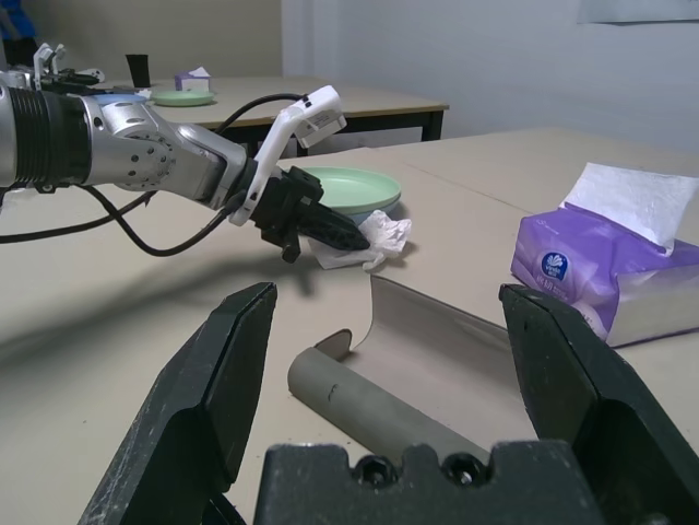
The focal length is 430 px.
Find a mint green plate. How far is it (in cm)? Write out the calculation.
Location: (180, 98)
Edge pixels: (151, 98), (213, 98)
Apparent span = 213 − 151 = 62 px
True span ≈ 19.4 cm
Depth = focal length × true span / apparent span = 430 × 19.4 / 62 = 134.5 cm
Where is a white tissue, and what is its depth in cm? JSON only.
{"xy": [387, 234], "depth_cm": 42.0}
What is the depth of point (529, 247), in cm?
38.0
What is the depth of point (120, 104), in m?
0.294
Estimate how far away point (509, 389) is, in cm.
26.7
